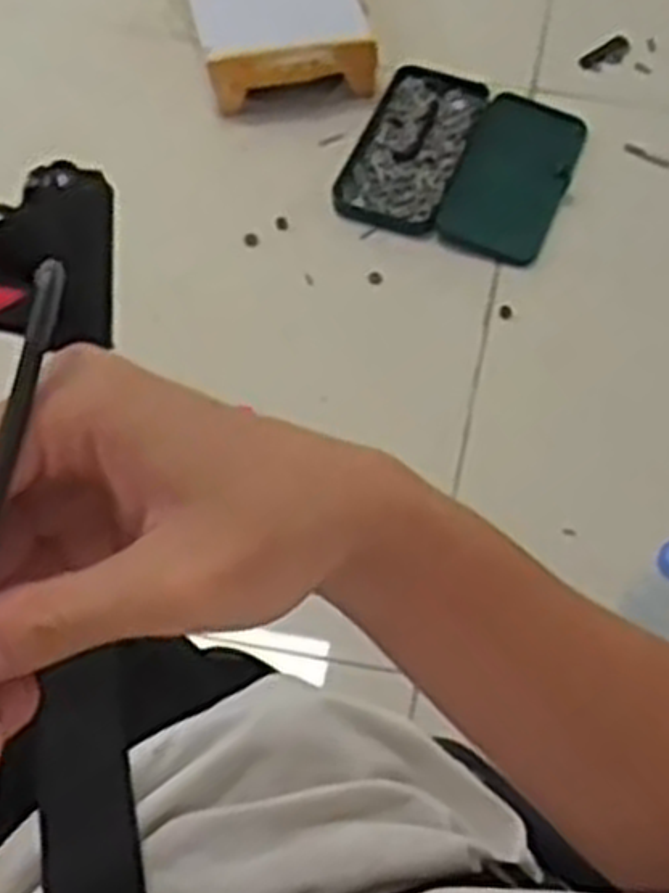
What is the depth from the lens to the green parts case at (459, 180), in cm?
147.1
